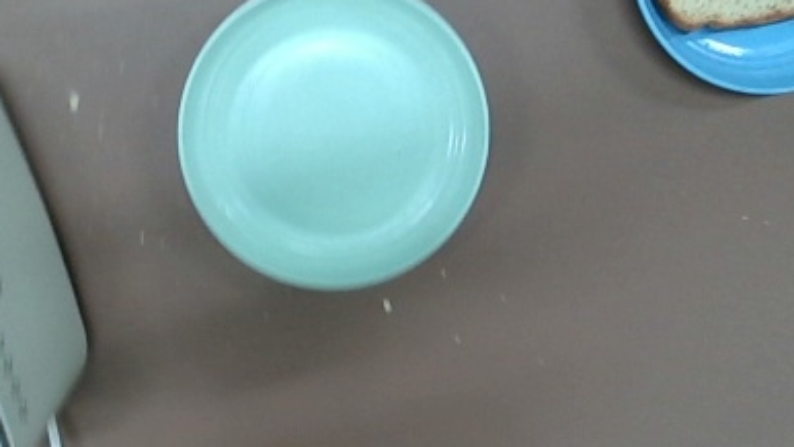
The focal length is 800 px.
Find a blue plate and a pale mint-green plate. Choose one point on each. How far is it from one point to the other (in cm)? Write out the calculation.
Blue plate: at (780, 58), depth ~ 51.3 cm
Pale mint-green plate: at (333, 105), depth ~ 52.3 cm
Offset in the image plane ~ 29.2 cm
Depth offset = 52.3 - 51.3 = 1.0 cm
Total distance = sqrt(offset in the image plane**2 + depth offset**2) = sqrt(29.2**2 + 1.0**2) = 29.2 cm
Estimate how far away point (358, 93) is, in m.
0.520
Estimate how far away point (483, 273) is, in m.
0.567
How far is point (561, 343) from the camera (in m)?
0.585
